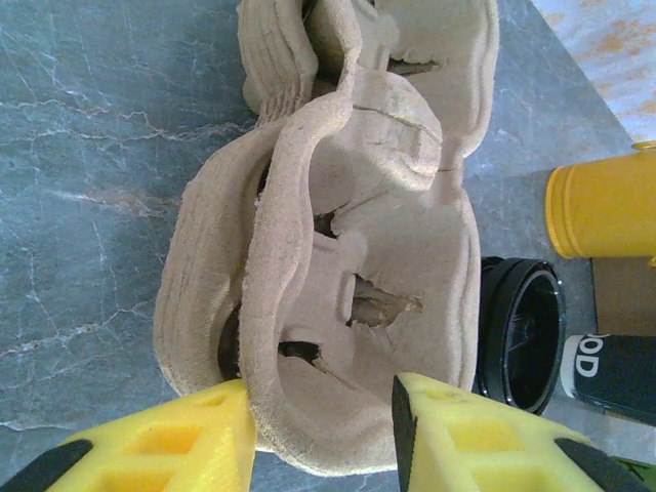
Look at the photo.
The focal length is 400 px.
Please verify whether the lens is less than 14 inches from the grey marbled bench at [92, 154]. Yes
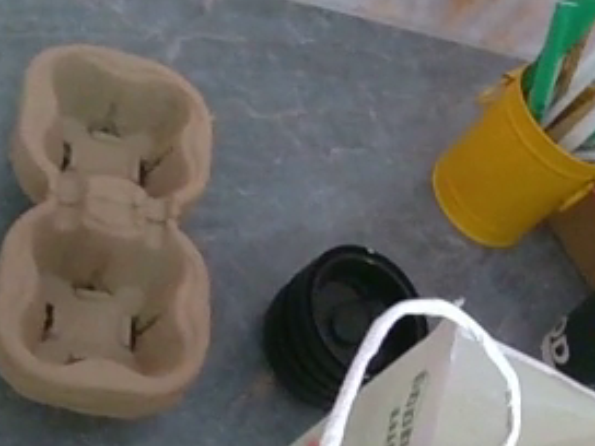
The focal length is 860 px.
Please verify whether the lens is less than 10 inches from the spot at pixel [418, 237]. No
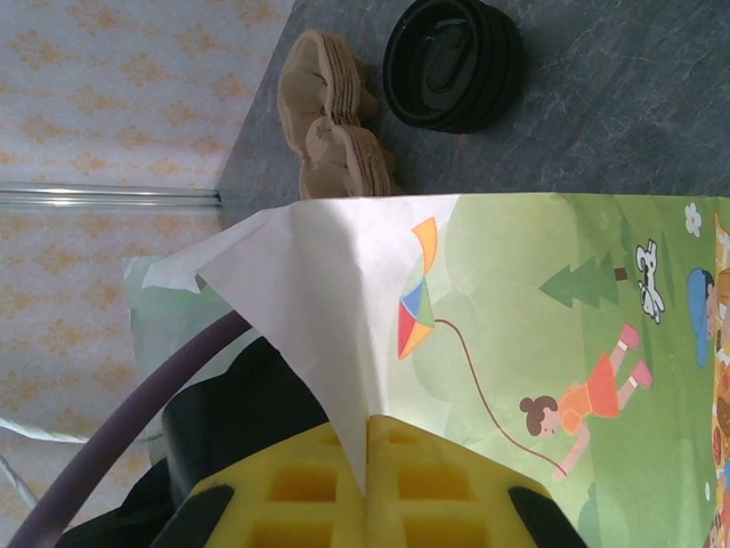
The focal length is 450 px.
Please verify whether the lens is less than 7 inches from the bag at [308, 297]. Yes
